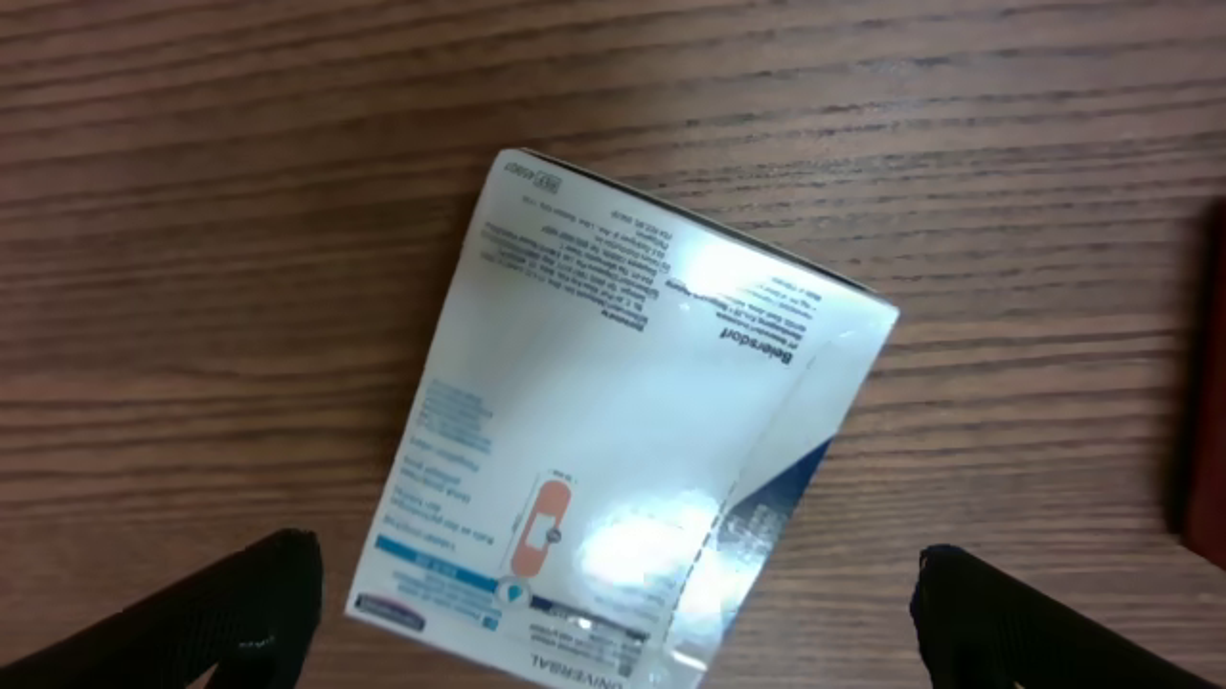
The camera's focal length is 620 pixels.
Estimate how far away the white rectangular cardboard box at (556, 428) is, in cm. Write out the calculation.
True size ≈ 7.9 cm
Opposite edges: (422, 375), (786, 521)
Size in the image = √((786 − 422)² + (521 − 375)²) = 392 px
Depth = focal length × true size / size in the image = 620 × 7.9 / 392 = 12.5 cm
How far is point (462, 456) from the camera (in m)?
0.126
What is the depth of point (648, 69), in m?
0.141
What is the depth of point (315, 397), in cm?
16.5
